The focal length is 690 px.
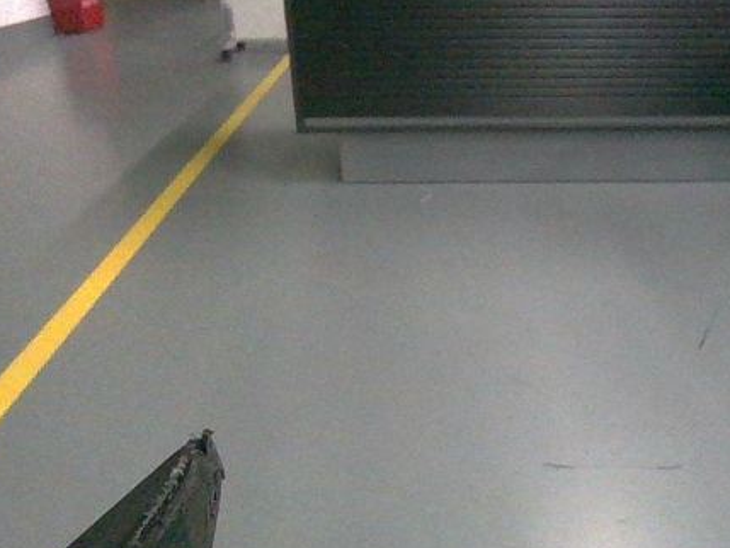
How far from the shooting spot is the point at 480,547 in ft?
2.51

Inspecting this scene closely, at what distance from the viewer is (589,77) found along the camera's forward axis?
1.55 metres

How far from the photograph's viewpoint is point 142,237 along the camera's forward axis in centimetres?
157.5

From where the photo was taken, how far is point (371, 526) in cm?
80.4

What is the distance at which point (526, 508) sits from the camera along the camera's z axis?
81.2 cm

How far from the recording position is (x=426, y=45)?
61.48 inches

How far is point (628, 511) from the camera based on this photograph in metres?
0.79

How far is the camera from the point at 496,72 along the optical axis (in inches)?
61.85
